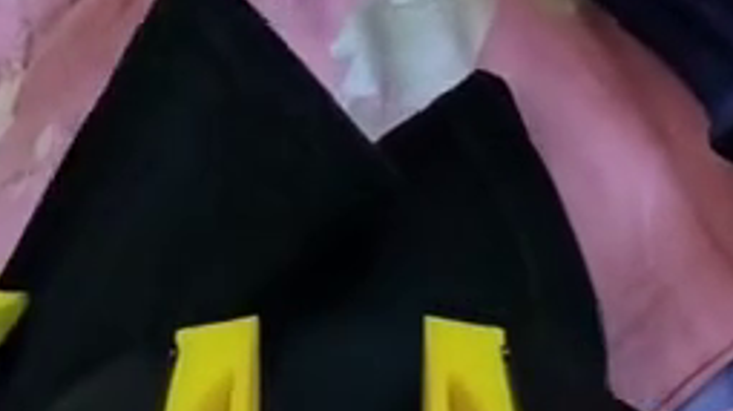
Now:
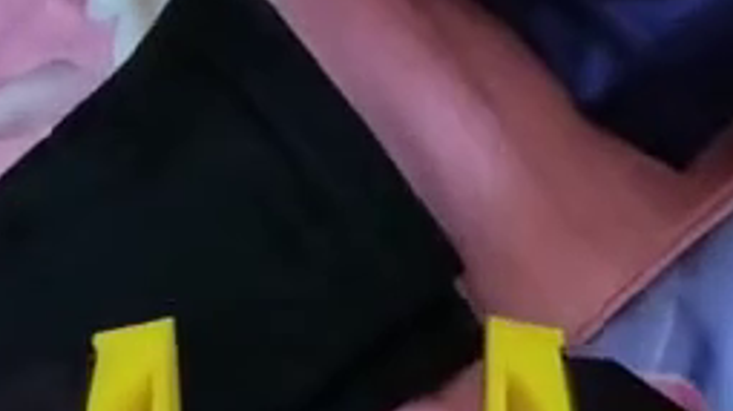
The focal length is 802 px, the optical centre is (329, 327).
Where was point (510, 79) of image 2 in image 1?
[681, 122]
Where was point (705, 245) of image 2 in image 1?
out of view
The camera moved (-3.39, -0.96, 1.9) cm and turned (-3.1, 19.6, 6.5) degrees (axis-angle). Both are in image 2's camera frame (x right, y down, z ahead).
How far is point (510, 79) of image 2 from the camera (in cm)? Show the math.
Match in image 1: (681, 122)
Lens distortion: too large to triangulate
Depth by eye ≈ 21.4 cm
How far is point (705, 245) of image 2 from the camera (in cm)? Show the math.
Match in image 1: out of view, so can't triangulate
Depth by eye ≈ 19.3 cm
